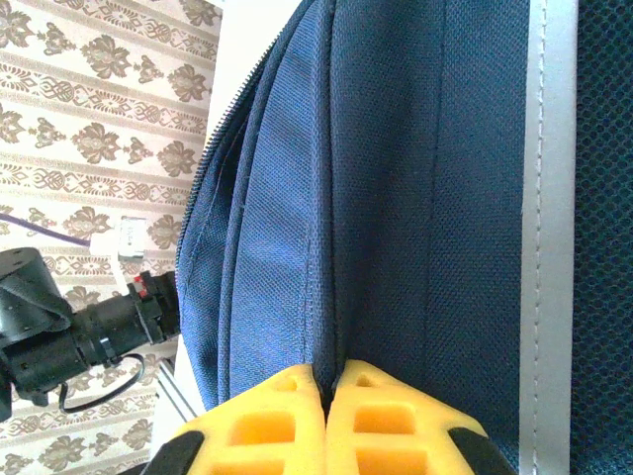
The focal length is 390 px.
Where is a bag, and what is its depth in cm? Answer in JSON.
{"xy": [379, 218], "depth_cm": 10.6}
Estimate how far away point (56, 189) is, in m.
0.617
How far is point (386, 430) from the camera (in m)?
0.072
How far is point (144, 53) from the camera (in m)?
0.663
